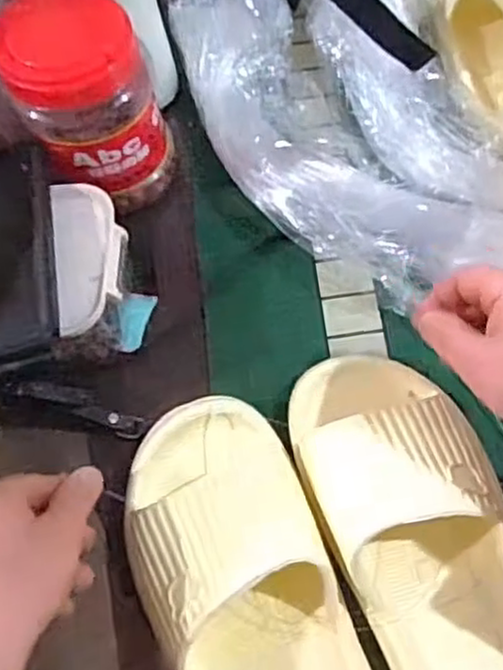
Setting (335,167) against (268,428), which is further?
(335,167)

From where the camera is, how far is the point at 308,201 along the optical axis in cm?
49.9

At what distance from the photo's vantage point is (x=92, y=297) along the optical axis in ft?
1.478

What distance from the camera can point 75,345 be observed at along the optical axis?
486 millimetres

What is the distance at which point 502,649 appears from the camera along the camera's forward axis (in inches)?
14.85

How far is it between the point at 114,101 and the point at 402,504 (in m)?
0.316

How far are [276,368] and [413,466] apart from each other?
0.427 feet

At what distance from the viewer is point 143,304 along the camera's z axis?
519 millimetres

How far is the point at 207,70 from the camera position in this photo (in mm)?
563

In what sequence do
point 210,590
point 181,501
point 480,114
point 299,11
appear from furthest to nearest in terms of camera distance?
1. point 299,11
2. point 480,114
3. point 181,501
4. point 210,590

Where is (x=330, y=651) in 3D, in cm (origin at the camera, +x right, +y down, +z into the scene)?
(4.3, 17.2, 38.8)

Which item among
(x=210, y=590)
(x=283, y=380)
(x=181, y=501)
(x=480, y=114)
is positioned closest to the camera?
(x=210, y=590)

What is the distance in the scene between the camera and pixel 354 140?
0.514 meters

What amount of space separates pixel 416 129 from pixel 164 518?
321 millimetres

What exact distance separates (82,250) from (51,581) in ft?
0.652

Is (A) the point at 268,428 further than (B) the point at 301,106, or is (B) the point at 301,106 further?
(B) the point at 301,106

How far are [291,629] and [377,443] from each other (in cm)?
11.2

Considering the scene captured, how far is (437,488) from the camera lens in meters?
0.376

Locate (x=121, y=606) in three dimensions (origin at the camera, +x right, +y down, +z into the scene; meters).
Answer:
(-0.075, 0.161, 0.438)

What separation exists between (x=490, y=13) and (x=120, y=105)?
1.029 feet

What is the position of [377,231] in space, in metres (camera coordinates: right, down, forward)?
(0.087, -0.071, 0.490)

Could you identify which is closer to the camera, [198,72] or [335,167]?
[335,167]

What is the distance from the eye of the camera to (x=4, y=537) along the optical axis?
0.355 meters
